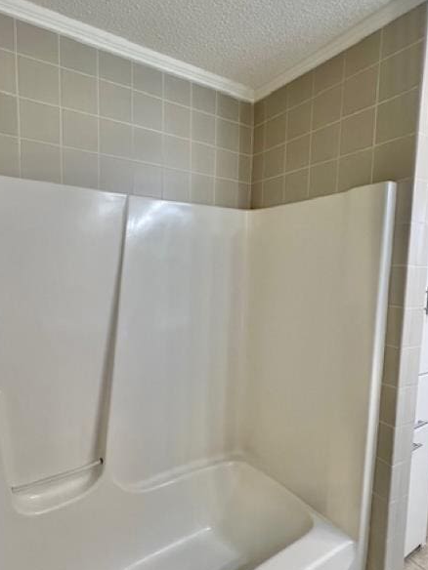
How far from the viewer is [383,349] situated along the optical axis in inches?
47.8

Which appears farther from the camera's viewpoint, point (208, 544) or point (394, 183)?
point (208, 544)

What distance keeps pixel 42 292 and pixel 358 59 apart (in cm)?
149

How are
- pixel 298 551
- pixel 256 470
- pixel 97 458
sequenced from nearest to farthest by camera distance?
pixel 298 551 < pixel 97 458 < pixel 256 470

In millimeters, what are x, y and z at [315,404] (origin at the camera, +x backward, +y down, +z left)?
(-1391, 499, -413)

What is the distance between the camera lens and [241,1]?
47.4 inches

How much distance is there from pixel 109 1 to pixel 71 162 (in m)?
0.55

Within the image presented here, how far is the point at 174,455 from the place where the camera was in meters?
1.54

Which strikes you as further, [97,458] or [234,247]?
[234,247]

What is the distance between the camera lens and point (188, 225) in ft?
5.07

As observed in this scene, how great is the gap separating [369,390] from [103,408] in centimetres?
104

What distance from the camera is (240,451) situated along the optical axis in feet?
5.69

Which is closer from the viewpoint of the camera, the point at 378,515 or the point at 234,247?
the point at 378,515

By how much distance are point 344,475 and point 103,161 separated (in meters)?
1.57

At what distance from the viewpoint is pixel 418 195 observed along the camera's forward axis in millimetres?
1179

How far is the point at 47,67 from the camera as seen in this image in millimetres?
1276

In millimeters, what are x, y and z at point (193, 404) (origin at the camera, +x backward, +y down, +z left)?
(-1593, 585, 102)

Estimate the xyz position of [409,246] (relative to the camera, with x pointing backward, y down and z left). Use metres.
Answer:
(-1.16, -0.12, -0.64)

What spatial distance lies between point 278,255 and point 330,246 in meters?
0.28

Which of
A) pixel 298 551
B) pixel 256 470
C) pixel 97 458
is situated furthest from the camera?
pixel 256 470

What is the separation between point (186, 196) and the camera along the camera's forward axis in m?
1.67

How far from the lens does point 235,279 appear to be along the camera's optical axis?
5.64 feet

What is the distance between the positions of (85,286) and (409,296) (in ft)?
3.87
